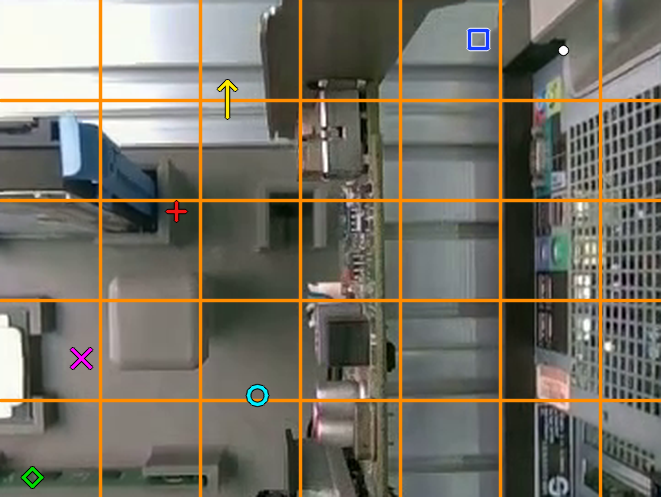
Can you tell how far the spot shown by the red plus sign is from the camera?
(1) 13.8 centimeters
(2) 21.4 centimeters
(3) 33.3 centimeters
3
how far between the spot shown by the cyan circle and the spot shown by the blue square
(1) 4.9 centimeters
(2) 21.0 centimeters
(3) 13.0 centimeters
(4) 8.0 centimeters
2
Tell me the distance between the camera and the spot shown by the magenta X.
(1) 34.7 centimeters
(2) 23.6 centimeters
1
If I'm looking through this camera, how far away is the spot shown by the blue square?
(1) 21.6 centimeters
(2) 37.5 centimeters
2
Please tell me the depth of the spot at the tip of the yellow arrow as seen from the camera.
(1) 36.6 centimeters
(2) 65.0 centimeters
1
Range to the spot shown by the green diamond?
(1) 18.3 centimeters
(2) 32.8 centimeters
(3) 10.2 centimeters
2
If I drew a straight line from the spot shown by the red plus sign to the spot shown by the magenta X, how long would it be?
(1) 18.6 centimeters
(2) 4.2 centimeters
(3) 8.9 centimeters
3
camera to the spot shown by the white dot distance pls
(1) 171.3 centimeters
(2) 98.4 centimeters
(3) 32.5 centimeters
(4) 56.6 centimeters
3
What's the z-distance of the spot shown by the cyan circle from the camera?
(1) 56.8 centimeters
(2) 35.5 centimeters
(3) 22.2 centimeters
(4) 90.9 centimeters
2
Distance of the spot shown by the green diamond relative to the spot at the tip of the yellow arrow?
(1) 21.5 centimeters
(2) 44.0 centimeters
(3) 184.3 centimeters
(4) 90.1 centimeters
1
